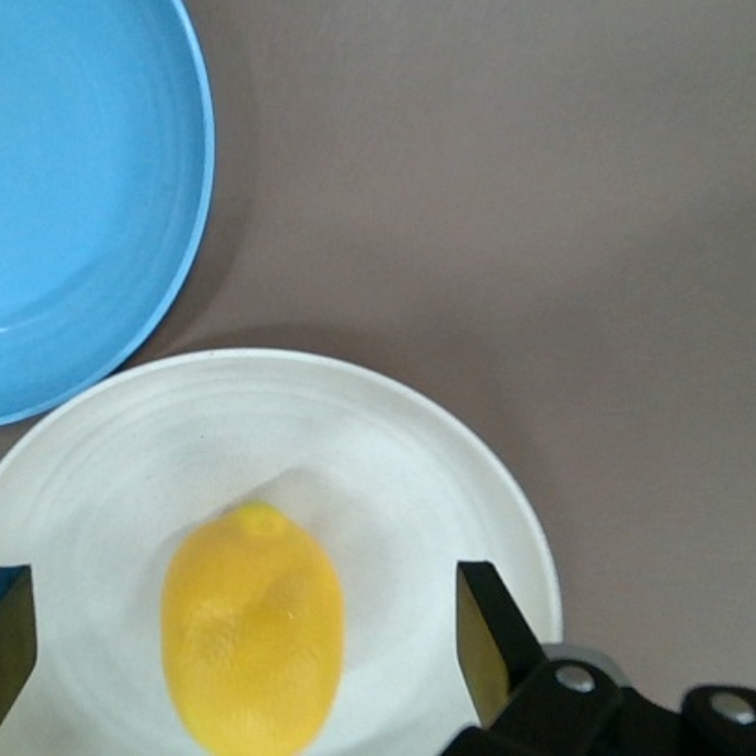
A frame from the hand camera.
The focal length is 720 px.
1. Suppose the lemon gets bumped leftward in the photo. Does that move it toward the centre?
No
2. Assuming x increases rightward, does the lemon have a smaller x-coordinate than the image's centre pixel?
Yes
